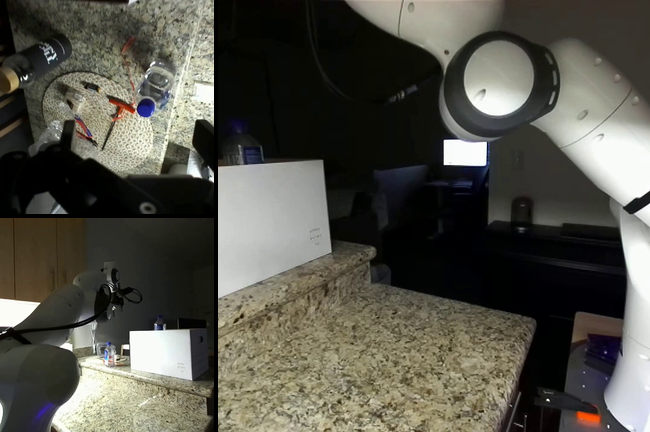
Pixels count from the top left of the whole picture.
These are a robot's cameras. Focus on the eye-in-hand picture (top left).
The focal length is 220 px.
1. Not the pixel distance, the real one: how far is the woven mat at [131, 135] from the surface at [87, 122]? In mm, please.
That's roughly 144 mm.
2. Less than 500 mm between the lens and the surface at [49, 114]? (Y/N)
N
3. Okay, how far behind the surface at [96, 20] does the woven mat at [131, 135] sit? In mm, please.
That's about 140 mm.
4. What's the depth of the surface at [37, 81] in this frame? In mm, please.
It's roughly 691 mm from the lens.
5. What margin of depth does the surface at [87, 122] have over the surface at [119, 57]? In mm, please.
My estimate is 151 mm.
